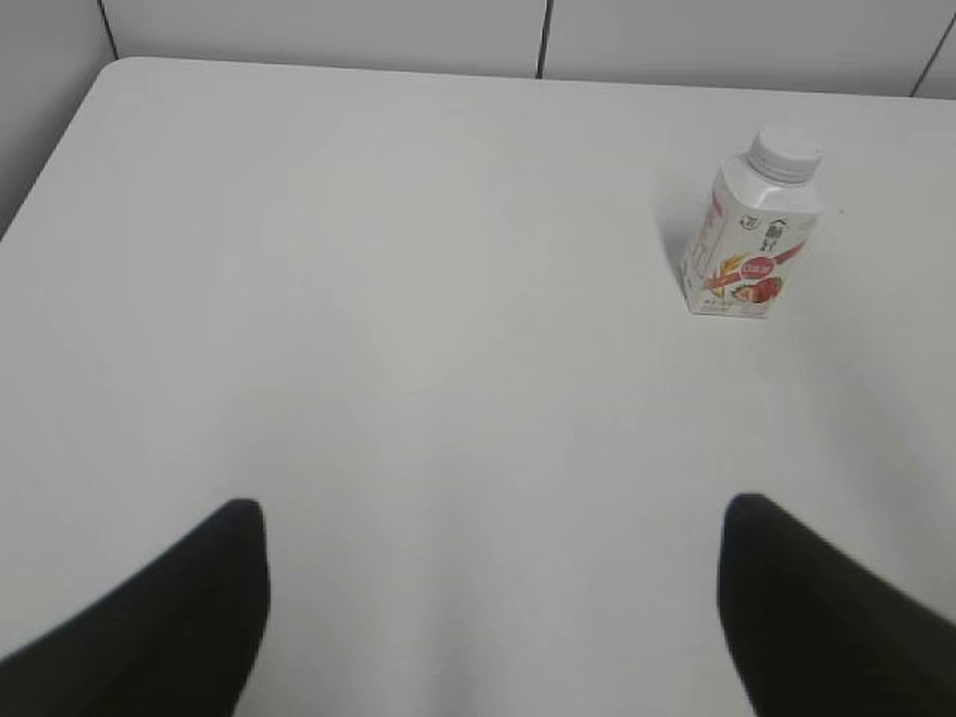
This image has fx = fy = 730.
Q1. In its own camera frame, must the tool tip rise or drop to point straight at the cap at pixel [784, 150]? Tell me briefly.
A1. Looks like up.

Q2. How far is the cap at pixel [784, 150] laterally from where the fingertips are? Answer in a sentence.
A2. It comes to 17.5 cm right.

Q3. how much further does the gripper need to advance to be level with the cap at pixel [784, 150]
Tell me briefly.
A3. Roughly 34.5 cm.

